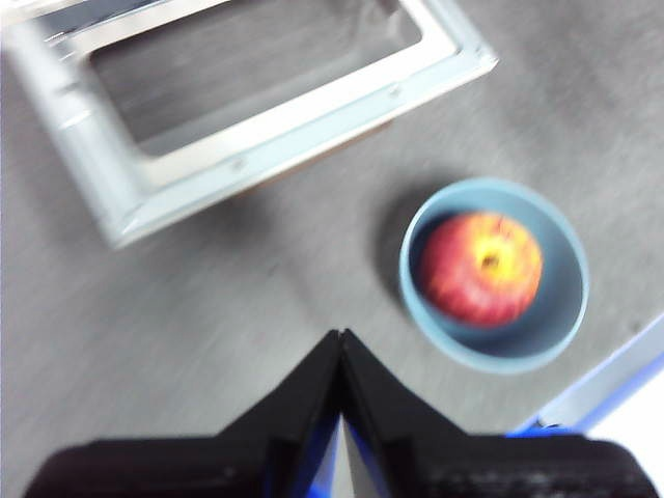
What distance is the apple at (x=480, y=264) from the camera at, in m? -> Approximately 0.293 m.
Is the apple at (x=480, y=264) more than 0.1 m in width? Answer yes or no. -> no
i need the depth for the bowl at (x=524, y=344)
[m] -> 0.296 m, roughly.
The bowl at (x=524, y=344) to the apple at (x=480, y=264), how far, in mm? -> roughly 58 mm
